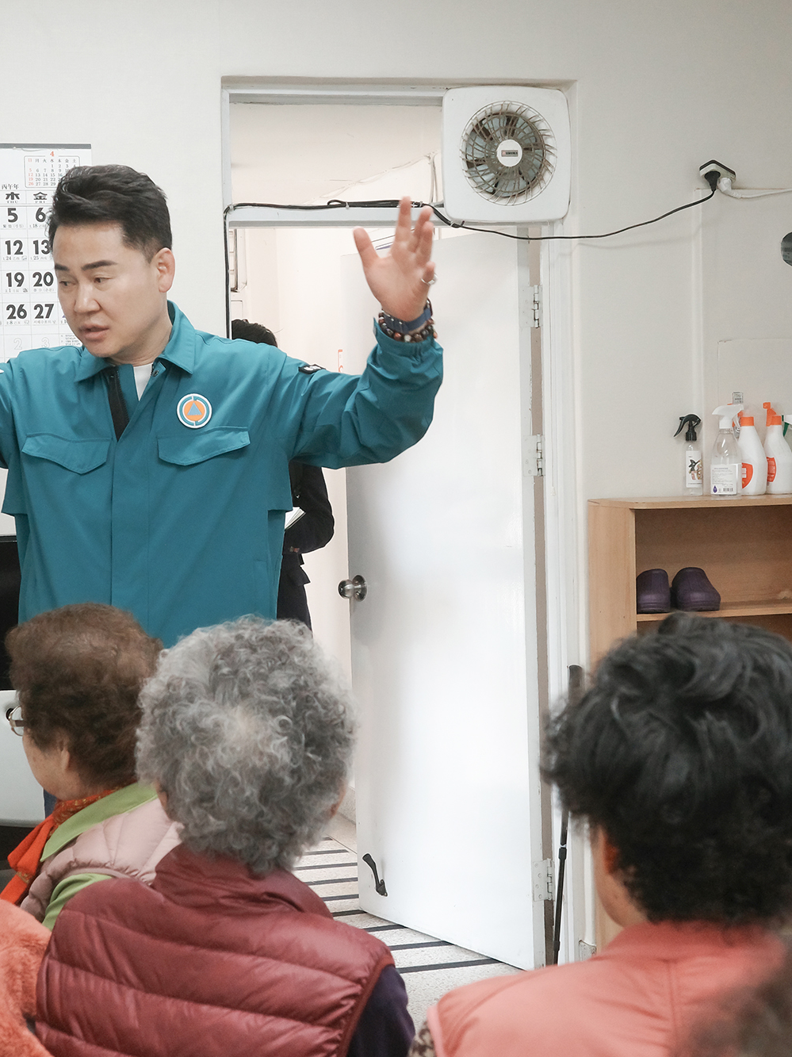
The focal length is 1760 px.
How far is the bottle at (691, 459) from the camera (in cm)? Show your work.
Edges: (688, 414), (691, 495)
Actual span: about 21.8 cm
Apparent span = sqrt((691 - 688)^2 + (495 - 414)^2) = 81 px
Distance from the camera = focal length * actual span / apparent span = 1760 * 21.8 / 81 = 473.7 cm
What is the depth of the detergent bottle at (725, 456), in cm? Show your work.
Edges: (725, 406), (725, 497)
Actual span: about 24.4 cm
Apparent span = 497 - 406 = 91 px
Distance from the camera = focal length * actual span / apparent span = 1760 * 24.4 / 91 = 471.9 cm
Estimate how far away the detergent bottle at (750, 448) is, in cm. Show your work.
Edges: (748, 415), (756, 495)
Actual span: about 21.6 cm
Apparent span = sqrt((756 - 748)^2 + (495 - 415)^2) = 80 px
Distance from the camera = focal length * actual span / apparent span = 1760 * 21.6 / 80 = 475.2 cm
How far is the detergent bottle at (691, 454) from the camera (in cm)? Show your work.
Edges: (688, 414), (691, 494)
Actual span: about 21.6 cm
Apparent span = sqrt((691 - 688)^2 + (494 - 414)^2) = 80 px
Distance from the camera = focal length * actual span / apparent span = 1760 * 21.6 / 80 = 475.2 cm
